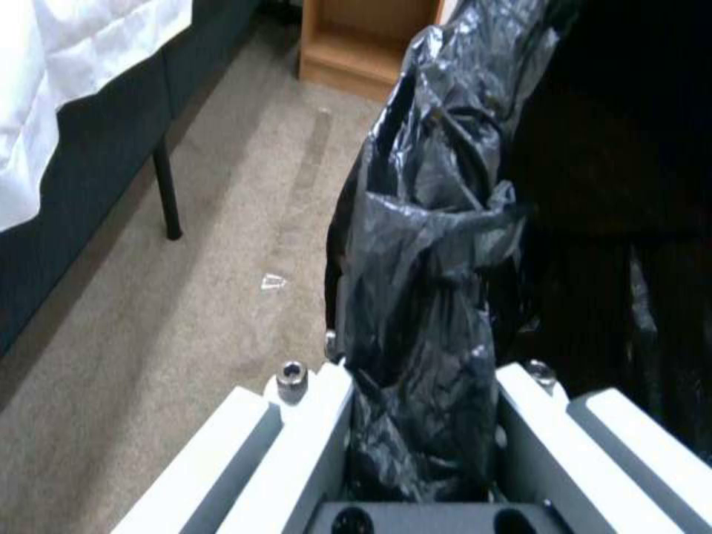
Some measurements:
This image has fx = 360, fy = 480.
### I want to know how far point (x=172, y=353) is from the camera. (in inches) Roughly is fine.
23

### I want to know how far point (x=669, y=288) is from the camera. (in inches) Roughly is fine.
7

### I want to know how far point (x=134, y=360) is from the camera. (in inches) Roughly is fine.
22

